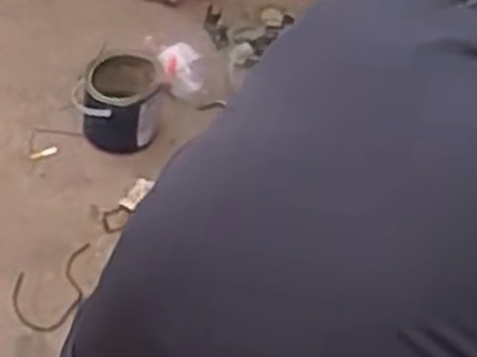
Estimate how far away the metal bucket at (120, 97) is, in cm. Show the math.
Endpoints: (120, 52), (120, 155)
Physical size ≈ 21.5 cm
Size in pixels = 155 − 52 = 103 px
Focal length ≈ 910 px
Depth = focal length × physical size / size in pixels = 910 × 21.5 / 103 = 190.0 cm
